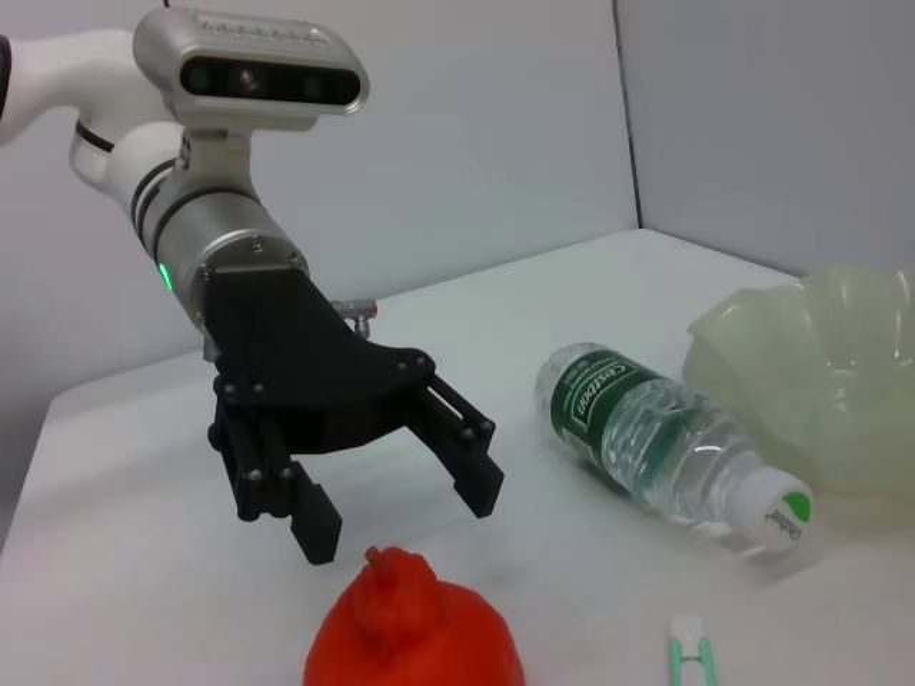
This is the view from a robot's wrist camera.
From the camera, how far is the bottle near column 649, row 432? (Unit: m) 0.397
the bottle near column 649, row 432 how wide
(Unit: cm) 5.6
